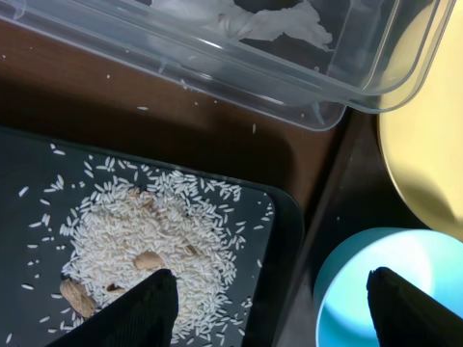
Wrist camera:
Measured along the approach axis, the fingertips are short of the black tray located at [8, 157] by 10.1 centimeters.
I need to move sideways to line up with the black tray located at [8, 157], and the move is 15.8 centimeters to the left.
